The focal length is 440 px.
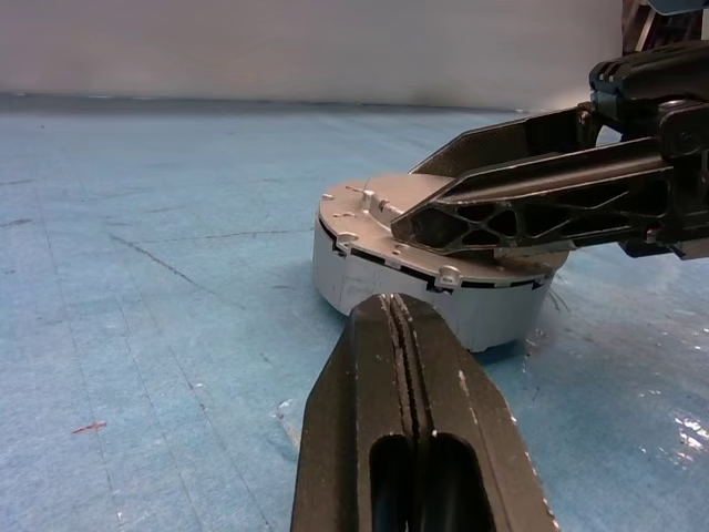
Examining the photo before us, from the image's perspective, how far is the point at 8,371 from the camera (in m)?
0.124

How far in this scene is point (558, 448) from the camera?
0.412 feet

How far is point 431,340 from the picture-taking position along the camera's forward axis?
0.077 meters

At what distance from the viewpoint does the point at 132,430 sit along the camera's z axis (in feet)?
0.365

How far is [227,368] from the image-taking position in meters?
0.136

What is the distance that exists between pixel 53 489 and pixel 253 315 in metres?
0.082

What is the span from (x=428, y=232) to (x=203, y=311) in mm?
88

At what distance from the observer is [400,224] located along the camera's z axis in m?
0.143

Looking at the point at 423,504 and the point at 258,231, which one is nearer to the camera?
the point at 423,504

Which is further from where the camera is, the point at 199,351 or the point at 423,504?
the point at 199,351

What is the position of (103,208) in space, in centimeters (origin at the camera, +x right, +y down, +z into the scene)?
(-14.0, -3.5, 23.8)

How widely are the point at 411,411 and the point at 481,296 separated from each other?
0.080 m

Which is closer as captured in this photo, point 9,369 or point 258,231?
point 9,369

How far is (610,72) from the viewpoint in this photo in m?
0.121

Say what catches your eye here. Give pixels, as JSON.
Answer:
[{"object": "silver motor housing", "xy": [443, 305]}]

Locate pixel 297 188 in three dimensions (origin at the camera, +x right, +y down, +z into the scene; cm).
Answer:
(-4.0, -5.8, 30.4)

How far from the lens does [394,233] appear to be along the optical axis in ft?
0.478
